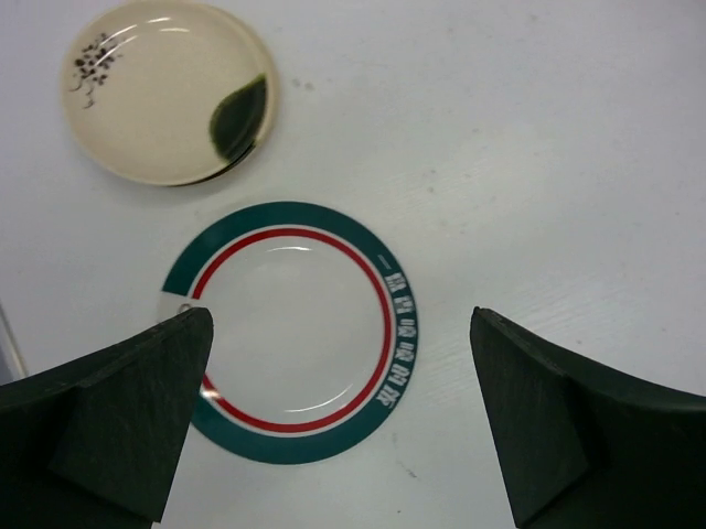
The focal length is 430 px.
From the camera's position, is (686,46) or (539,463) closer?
(539,463)

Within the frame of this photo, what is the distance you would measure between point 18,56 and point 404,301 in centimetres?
37.9

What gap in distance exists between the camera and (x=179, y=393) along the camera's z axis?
0.123 meters

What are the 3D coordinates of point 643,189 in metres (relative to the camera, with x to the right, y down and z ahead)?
(0.250, -0.071, 0.371)

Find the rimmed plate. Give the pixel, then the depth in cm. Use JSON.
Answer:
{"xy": [292, 330], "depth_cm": 35.8}

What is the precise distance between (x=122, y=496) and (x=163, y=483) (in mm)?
21

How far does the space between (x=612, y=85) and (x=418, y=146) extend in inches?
7.10

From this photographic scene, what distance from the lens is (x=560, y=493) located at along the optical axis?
86 mm

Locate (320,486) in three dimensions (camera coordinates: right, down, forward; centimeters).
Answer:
(-3.0, 18.0, 35.6)

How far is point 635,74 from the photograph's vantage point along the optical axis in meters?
0.373

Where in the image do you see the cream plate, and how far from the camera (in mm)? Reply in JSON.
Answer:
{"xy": [166, 88], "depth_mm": 339}

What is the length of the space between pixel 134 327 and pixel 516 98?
0.377m

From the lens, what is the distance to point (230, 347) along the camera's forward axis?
356 millimetres

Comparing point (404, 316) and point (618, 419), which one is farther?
point (404, 316)

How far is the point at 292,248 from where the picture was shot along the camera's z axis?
358 millimetres

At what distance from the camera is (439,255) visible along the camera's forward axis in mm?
363

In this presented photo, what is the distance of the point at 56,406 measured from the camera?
0.240 feet

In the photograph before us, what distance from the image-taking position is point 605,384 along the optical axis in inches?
3.17

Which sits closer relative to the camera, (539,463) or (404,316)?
(539,463)
